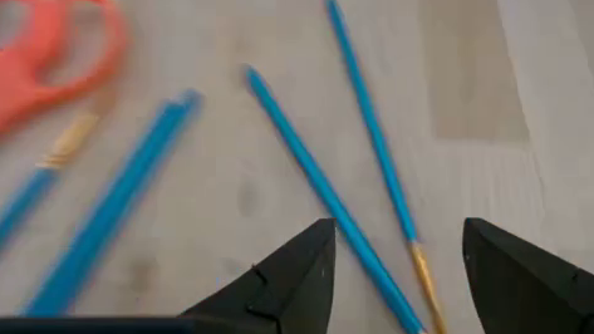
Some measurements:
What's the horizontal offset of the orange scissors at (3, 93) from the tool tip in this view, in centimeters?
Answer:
14.9 to the left
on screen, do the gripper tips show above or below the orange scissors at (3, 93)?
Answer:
below
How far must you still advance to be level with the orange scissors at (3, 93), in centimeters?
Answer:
5.9
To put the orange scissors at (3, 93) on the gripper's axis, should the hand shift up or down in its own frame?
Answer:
up
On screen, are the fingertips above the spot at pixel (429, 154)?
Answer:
no
